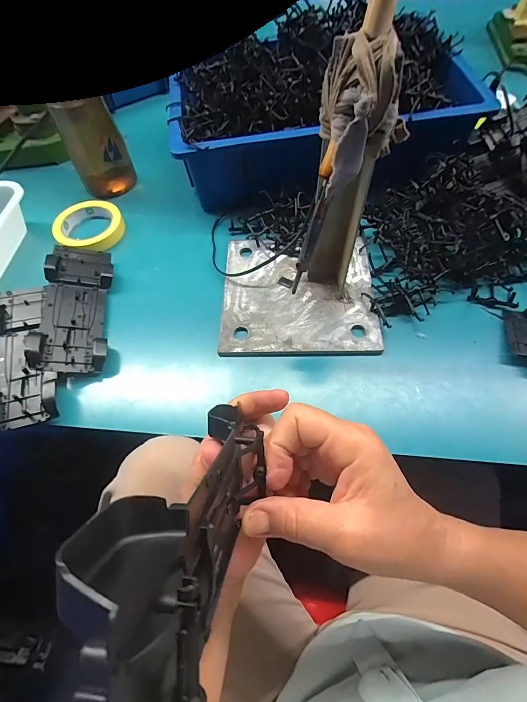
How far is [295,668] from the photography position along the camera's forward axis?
346 millimetres

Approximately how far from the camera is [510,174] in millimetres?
503

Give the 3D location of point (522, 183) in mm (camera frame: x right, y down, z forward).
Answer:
(368, -239, 495)

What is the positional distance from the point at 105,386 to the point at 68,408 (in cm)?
4.5

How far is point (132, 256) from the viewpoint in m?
0.517

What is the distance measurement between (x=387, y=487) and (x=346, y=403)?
0.647 feet

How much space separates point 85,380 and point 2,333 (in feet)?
0.391

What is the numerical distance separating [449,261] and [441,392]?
0.167 m

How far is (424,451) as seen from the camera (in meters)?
0.354

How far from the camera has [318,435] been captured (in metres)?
0.201

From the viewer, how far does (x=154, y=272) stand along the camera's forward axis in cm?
49.9

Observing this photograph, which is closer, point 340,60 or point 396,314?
point 340,60

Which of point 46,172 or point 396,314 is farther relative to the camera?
point 46,172

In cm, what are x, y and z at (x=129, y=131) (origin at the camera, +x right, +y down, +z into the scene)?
(-25.6, -42.0, 66.4)

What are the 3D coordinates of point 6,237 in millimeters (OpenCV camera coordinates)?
(-378, -166, 513)

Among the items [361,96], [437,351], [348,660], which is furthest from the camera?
[437,351]

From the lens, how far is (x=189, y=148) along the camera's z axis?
46.0 centimetres

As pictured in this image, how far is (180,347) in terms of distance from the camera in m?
0.444

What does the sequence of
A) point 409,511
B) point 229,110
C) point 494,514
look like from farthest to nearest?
point 229,110 > point 494,514 > point 409,511

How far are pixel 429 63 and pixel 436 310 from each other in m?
0.382

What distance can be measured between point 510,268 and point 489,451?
246 mm

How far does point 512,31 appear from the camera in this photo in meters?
0.693

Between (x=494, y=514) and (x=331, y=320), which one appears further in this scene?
(x=494, y=514)
